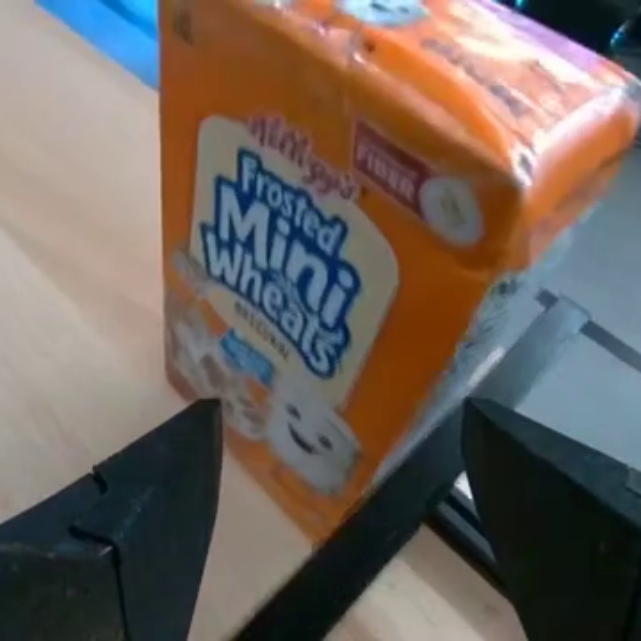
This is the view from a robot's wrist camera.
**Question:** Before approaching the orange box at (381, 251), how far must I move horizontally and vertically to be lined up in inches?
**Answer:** 0.2 inches to the right / 1.3 inches up

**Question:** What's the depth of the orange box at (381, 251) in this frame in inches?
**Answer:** around 3.8 inches

